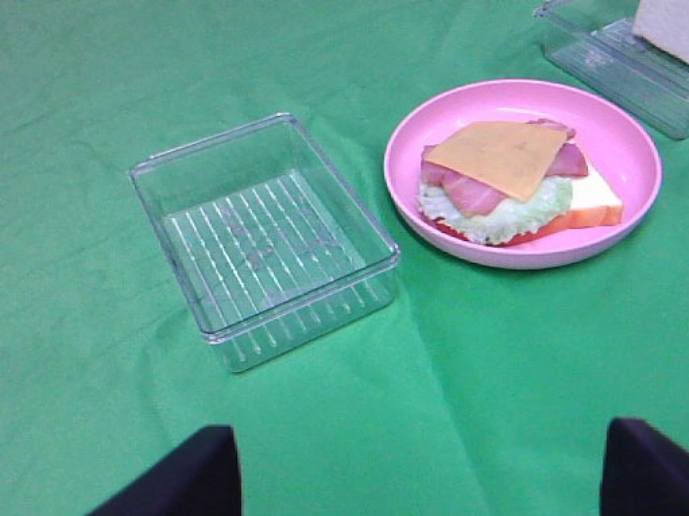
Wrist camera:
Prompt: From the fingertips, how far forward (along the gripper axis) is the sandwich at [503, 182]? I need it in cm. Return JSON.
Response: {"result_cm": 37.1}

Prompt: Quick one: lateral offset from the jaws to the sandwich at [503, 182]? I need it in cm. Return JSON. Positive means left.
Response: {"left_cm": -6.7}

